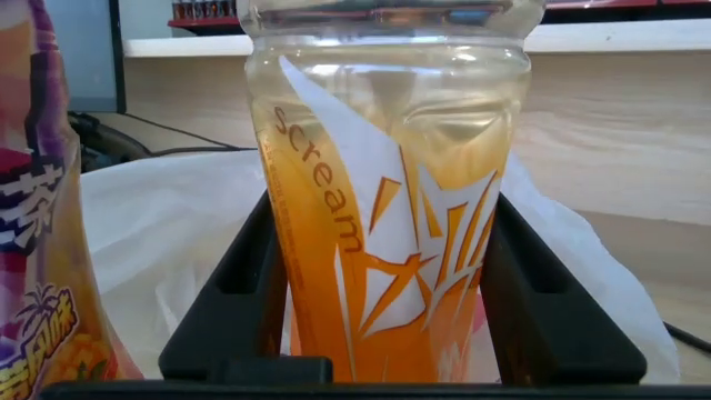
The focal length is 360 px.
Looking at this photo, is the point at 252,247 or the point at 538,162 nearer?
the point at 252,247

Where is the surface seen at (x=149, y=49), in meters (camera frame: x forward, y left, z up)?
(0.392, 0.225, 0.164)

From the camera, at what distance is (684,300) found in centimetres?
25.0

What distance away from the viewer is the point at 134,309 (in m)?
0.20

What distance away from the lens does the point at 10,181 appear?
8.9 cm

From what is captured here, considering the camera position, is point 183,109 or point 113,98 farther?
point 183,109

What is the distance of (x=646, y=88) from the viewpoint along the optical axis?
0.34 meters

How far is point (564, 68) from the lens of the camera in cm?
36.1

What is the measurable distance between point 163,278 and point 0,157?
0.496ft

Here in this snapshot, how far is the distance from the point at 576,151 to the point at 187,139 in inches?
20.74

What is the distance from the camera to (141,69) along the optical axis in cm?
52.9

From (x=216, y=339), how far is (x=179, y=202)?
17.8 cm

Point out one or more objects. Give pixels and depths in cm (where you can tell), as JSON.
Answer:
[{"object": "bag", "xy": [167, 222], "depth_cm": 22.4}, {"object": "orange bottle", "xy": [382, 167]}]

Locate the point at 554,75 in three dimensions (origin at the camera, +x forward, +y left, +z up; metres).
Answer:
(0.367, -0.203, 0.127)

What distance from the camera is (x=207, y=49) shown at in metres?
0.37

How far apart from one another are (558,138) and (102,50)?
0.50m

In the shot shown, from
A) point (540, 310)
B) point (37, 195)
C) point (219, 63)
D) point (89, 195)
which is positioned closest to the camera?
point (540, 310)

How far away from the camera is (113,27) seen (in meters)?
0.39
